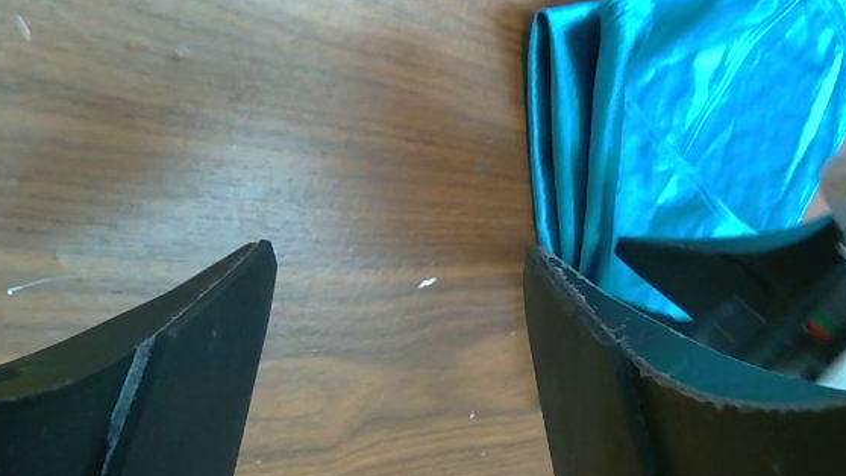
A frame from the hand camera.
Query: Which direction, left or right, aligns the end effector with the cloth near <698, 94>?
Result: That's right.
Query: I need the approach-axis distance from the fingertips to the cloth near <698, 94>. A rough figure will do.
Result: About 16 cm.
